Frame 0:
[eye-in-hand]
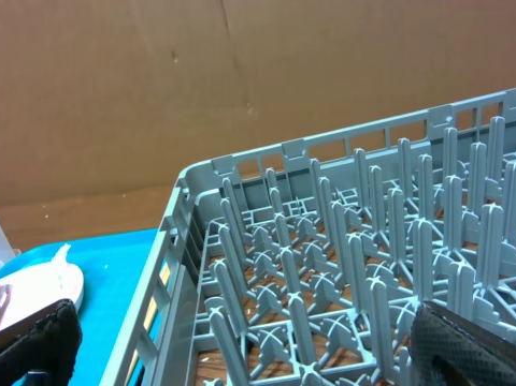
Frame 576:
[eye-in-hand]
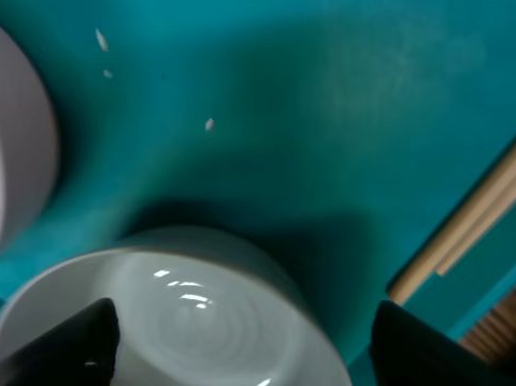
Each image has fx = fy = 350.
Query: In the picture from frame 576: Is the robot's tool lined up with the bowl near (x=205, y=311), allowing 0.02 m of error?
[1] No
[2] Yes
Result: 1
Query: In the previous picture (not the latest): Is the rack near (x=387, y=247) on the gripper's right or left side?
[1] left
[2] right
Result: 2
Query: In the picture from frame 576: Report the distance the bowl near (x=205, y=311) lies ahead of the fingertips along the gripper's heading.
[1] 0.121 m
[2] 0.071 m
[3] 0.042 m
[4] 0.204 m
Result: 3
